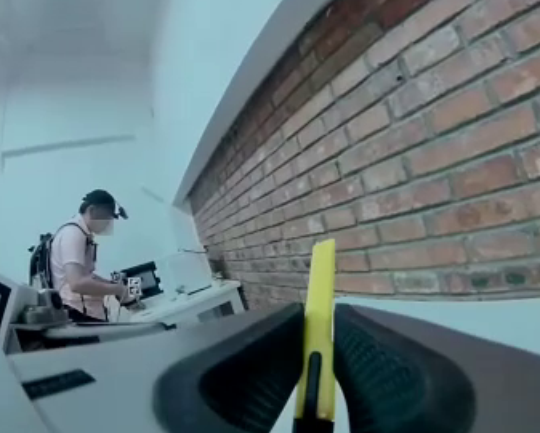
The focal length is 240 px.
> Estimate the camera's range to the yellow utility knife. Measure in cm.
roughly 10.8 centimeters
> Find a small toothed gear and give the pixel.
not found
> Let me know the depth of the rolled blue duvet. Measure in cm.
not in view
